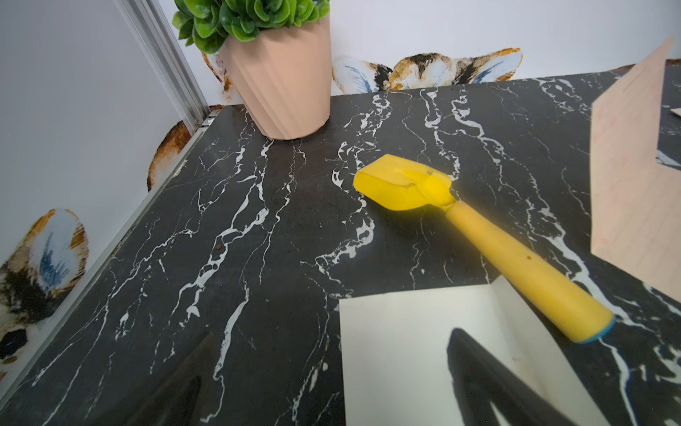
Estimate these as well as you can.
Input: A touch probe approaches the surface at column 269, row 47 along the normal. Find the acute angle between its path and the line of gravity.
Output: 80°.
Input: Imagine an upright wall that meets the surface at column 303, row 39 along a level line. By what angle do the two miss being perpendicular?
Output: 82°.
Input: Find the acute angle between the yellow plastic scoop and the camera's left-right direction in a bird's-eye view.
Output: 55°.
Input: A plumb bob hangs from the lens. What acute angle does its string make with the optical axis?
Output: 41°.
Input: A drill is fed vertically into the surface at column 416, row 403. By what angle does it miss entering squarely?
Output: 1°.
